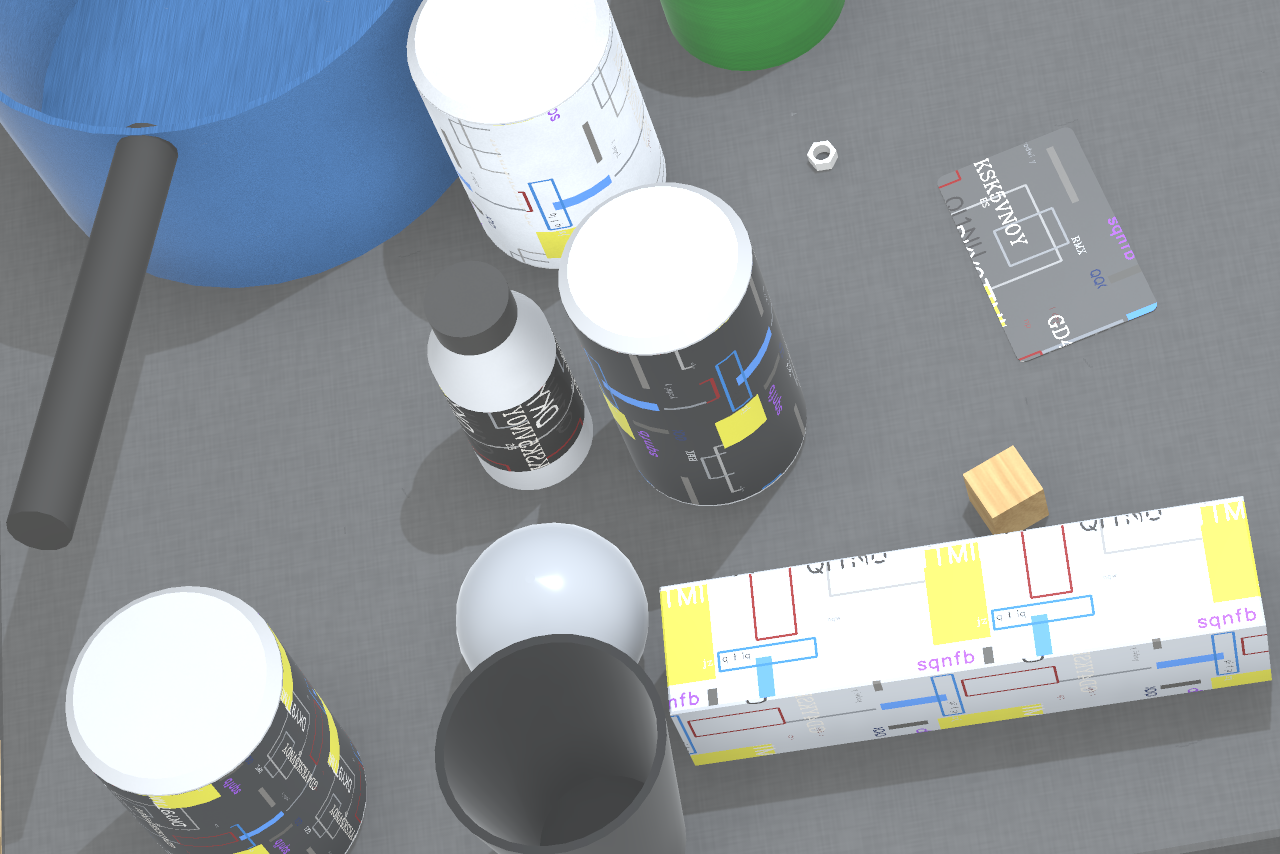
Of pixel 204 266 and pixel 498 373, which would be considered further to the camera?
pixel 204 266

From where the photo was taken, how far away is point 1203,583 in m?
1.133

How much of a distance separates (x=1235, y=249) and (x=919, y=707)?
8.46 inches

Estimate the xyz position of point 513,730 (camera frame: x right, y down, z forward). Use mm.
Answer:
(-42, 101, 1151)

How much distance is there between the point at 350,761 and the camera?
1191 mm

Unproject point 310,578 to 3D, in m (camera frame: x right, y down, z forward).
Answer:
(-0.120, 0.055, 1.257)

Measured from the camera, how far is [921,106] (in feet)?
4.256

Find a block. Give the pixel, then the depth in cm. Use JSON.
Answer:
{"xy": [1006, 493], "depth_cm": 119.2}

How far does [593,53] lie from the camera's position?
1.206 m

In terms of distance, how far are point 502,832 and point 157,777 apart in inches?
4.64

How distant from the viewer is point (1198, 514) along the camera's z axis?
1.145 meters

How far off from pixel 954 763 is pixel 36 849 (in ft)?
1.079

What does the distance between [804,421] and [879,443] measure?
0.092 feet

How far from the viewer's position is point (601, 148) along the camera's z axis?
1236mm

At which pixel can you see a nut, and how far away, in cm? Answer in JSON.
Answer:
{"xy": [819, 149], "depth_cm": 129.5}

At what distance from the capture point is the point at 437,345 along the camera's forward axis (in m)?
1.191

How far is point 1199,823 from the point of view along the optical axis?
45.07 inches

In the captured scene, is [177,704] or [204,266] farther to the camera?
[204,266]
